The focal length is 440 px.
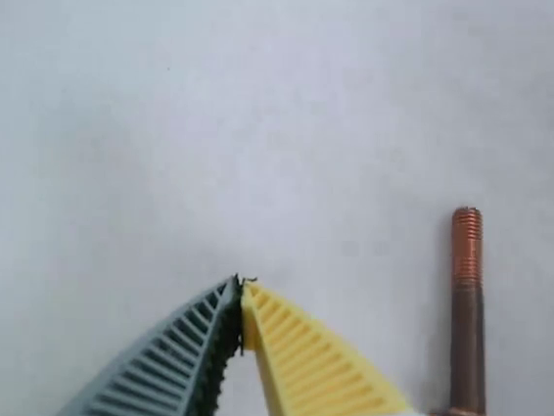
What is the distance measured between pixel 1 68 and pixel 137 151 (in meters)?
0.11

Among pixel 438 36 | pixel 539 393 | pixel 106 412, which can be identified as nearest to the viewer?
pixel 106 412

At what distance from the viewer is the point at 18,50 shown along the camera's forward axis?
251 mm

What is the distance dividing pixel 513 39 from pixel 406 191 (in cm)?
8.4

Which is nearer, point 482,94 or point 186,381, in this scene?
point 186,381

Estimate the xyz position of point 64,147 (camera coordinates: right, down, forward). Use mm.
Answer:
(-108, -31, 222)

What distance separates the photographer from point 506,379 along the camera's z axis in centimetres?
15.4

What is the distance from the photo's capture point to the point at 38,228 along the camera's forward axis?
0.21 m

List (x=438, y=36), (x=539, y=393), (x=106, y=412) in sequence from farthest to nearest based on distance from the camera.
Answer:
(x=438, y=36), (x=539, y=393), (x=106, y=412)

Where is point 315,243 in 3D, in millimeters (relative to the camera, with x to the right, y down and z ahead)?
(16, 15, 182)

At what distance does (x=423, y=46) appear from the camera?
20.3 centimetres

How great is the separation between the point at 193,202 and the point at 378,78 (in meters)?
0.10

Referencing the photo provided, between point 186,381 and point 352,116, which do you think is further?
point 352,116

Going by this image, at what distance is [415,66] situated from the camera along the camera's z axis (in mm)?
200

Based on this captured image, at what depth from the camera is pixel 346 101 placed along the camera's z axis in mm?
201

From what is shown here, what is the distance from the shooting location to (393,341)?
0.17m

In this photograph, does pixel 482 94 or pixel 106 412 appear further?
pixel 482 94

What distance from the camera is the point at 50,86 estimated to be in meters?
0.24

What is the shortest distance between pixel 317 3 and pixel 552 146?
126 mm

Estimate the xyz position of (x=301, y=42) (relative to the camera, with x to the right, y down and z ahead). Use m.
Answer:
(0.012, -0.080, 0.216)

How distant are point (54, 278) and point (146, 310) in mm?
49

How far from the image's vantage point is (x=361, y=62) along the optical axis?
0.21 meters

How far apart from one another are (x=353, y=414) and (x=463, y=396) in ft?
0.28
